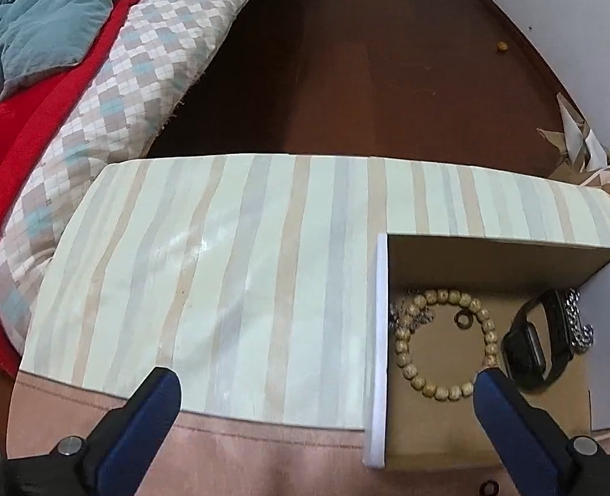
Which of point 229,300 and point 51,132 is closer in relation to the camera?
point 229,300

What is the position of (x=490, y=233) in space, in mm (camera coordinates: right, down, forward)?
(150, -13, 262)

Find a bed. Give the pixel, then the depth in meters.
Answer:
[90,64], 0.404 meters

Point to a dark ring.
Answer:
[490, 489]

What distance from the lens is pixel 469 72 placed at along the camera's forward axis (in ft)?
3.697

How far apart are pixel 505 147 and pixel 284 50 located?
0.890 metres

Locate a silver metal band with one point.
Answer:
(578,322)

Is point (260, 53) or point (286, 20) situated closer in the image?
point (260, 53)

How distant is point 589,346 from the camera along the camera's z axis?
19.4 cm

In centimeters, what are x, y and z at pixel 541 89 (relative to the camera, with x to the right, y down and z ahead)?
(92.3, -64.6, 108.4)

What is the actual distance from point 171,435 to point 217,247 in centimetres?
14.4

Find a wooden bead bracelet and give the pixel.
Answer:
[442,344]

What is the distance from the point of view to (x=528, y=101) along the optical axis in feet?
3.416

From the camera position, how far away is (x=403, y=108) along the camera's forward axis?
1019mm

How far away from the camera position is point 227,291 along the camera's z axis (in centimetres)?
25.3

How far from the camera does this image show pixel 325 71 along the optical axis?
114.5 centimetres

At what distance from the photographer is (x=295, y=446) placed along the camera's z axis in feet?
0.643

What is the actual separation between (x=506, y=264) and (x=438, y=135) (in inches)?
34.01

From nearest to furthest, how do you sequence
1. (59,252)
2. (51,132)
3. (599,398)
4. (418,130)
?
(599,398), (59,252), (51,132), (418,130)

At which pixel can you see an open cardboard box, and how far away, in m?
[382,337], 0.158 m

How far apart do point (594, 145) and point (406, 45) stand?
2.954 feet

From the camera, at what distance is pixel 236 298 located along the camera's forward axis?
0.819 feet

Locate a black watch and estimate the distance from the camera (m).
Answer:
(535,348), 0.179 m
